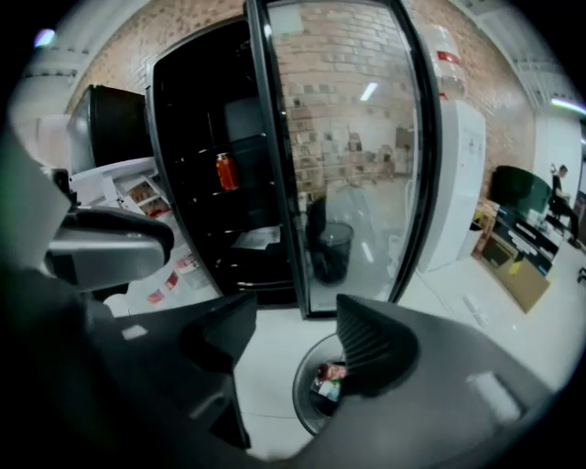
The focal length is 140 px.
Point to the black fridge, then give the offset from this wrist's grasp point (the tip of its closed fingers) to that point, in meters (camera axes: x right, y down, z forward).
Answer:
[182,165], offset (-0.365, -0.267, 0.248)

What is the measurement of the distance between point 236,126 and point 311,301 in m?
0.798

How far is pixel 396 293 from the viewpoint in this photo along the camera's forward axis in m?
0.403

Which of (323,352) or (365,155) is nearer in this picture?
(365,155)

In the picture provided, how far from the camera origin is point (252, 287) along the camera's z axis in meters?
0.571

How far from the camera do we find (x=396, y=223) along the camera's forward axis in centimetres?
31.7

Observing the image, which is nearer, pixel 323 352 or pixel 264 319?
pixel 323 352

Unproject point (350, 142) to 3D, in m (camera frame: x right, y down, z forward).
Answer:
(0.113, -0.182, 0.247)

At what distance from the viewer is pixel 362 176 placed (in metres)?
0.280

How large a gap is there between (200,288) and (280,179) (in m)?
0.872

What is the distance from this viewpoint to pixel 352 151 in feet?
0.841

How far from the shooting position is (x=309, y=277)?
1.370 ft

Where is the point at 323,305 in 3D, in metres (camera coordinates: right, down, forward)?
(0.110, 0.295, 0.494)

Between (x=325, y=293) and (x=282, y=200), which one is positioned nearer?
(x=282, y=200)

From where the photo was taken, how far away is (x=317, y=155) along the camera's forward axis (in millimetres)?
266

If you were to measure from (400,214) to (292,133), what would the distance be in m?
0.323

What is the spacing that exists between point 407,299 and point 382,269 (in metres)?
0.315

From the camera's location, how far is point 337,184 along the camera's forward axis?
0.294 m
